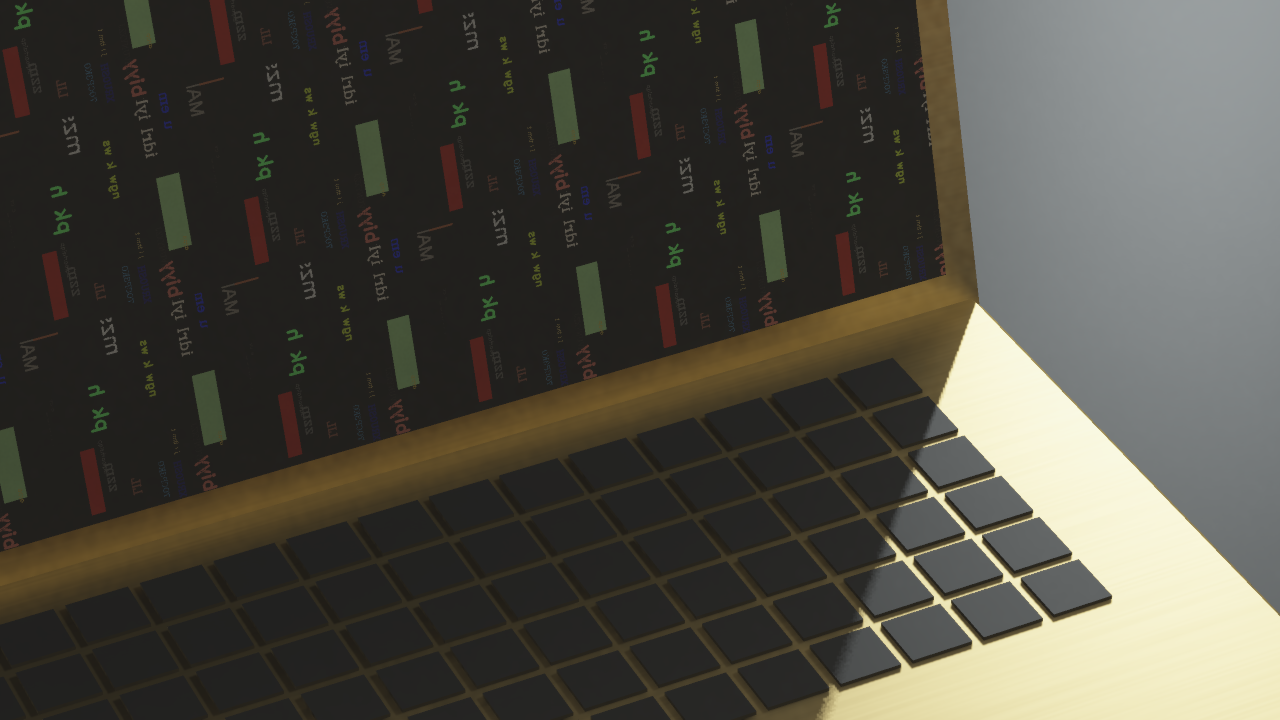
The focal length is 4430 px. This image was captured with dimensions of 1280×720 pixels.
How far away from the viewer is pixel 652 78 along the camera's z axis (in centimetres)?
110.3

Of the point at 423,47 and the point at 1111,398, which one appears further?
the point at 1111,398

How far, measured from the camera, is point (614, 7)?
43.04 inches

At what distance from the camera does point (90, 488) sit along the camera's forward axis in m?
1.073

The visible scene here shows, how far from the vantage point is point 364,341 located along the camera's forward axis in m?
1.092

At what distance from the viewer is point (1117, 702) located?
1026mm

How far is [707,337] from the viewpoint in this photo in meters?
1.132

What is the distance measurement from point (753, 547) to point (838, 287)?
0.314 ft

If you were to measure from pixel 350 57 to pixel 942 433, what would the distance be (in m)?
0.178

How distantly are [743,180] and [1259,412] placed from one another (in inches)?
5.76

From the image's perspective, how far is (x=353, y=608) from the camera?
1059 millimetres

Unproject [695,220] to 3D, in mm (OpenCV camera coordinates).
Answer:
(14, -35, 1120)

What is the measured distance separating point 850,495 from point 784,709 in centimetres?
8.4

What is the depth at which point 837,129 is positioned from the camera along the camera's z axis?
113.0cm

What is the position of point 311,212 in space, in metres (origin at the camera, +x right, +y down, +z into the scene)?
(-0.080, -0.036, 1.076)

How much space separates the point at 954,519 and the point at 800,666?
68 mm

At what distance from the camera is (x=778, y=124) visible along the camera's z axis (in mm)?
1122

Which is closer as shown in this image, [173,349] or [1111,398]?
[173,349]

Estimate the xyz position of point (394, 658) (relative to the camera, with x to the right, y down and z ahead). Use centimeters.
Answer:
(-5.8, 7.0, 104.5)

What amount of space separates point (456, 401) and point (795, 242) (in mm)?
99
